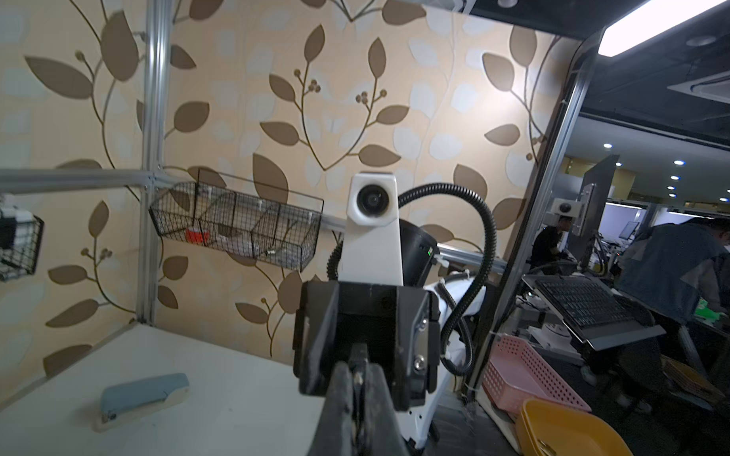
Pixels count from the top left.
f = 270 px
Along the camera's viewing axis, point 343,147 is 70.4 cm out.
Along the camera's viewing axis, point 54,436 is 47.0 cm out.
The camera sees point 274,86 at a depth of 69.1 cm.
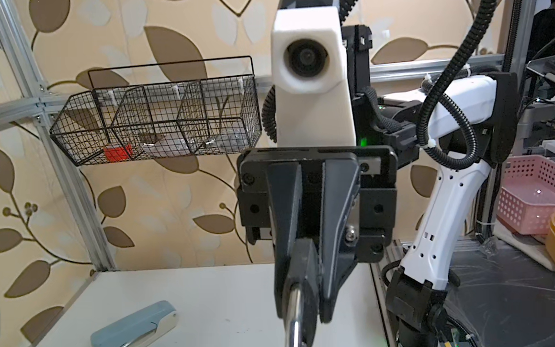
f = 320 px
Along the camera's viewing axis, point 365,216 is 20.3 cm out.
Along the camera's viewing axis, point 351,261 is 18.5 cm out.
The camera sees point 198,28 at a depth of 69.6 cm.
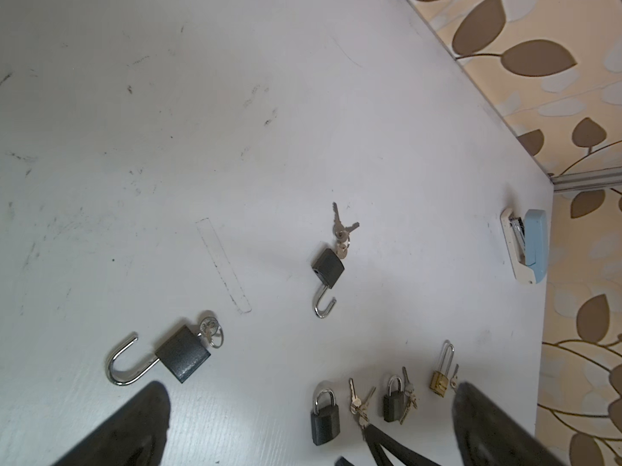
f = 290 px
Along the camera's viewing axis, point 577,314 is 69.3 cm out.
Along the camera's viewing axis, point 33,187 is 18.9 cm out.
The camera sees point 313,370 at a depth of 30.6 cm.
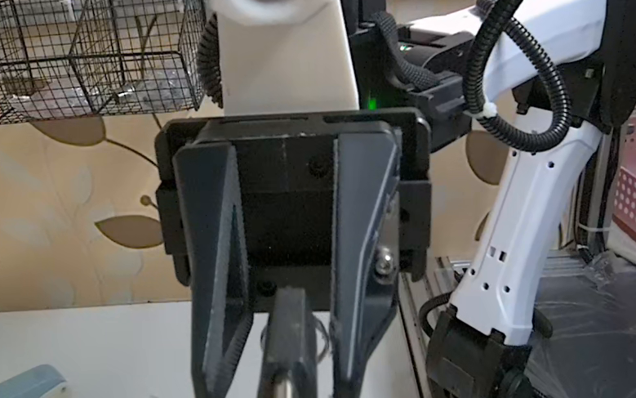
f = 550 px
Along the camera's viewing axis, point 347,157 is 17.2 cm out.
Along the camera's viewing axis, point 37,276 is 87.7 cm out.
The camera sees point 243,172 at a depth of 19.0 cm.
